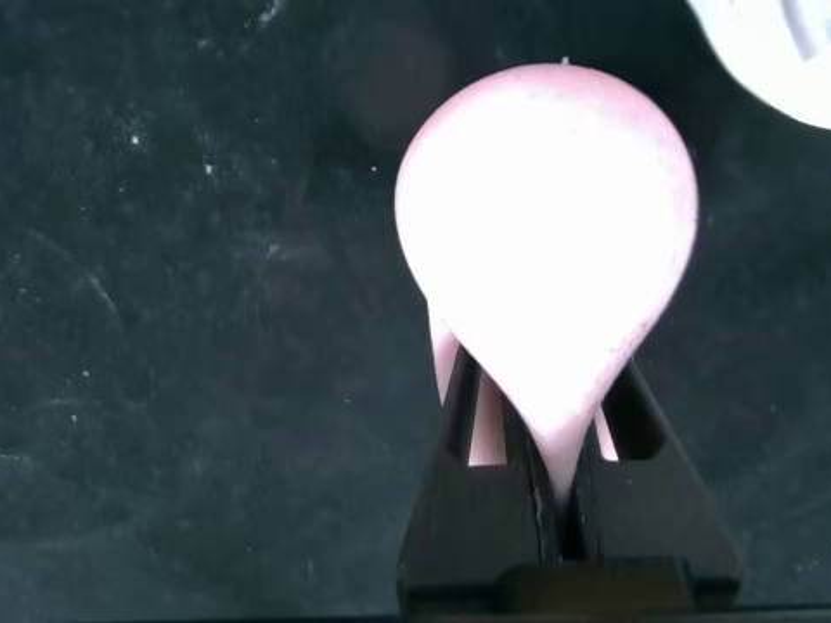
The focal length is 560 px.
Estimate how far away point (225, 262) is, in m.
0.126
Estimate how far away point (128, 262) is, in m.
0.123
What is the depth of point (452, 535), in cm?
7.2
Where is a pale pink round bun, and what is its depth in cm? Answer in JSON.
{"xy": [549, 189], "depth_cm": 8.2}
